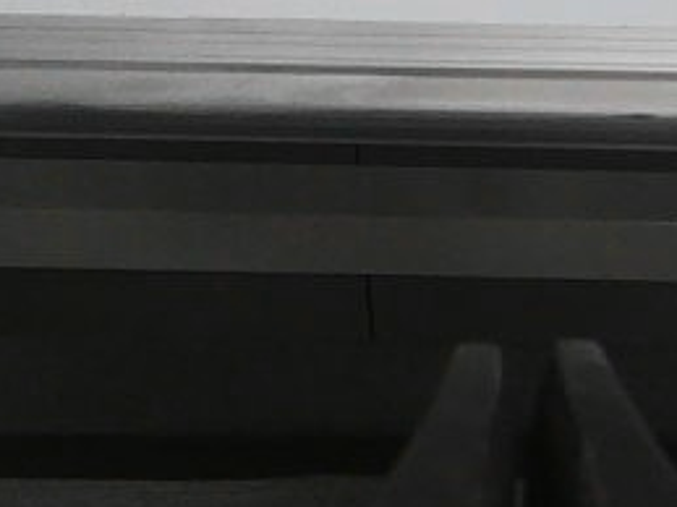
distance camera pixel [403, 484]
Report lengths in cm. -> About 9.0 cm from the camera.
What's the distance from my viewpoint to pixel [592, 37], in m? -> That's 0.235 m.
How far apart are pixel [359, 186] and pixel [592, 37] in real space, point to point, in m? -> I'd say 0.054 m.
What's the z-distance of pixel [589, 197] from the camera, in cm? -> 24.7 cm.
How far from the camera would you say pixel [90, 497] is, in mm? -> Roughly 400 mm from the viewpoint.
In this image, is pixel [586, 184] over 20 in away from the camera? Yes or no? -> no
